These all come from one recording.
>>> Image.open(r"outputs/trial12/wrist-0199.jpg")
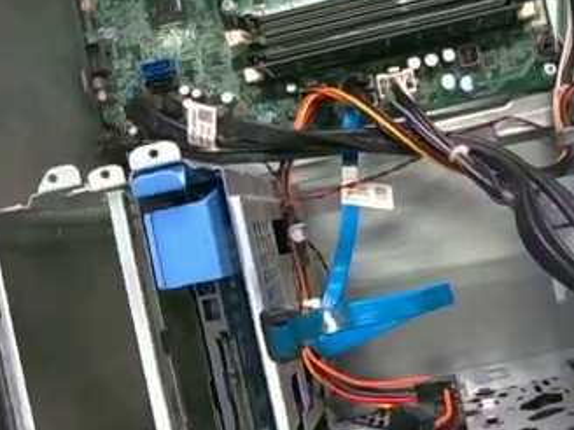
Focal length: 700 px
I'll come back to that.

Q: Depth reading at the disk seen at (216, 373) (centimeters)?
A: 24.0 cm
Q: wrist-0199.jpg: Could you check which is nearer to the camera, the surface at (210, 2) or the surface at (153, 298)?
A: The surface at (153, 298)
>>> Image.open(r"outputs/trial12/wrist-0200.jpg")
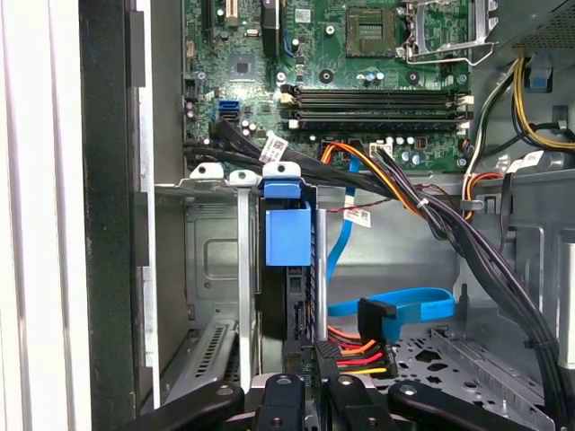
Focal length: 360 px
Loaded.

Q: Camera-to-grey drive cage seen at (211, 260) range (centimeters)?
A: 31.7 cm
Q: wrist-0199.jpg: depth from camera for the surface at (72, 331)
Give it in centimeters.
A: 31.8 cm
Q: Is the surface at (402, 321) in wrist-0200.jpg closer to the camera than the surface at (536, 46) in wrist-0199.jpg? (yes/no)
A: Yes
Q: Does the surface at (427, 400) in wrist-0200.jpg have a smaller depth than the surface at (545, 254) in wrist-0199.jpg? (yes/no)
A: Yes
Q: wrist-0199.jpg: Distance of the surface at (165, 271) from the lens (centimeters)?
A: 23.8 cm
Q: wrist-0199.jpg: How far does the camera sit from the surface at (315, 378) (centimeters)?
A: 31.0 cm
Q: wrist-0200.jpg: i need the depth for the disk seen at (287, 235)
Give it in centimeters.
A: 16.6 cm
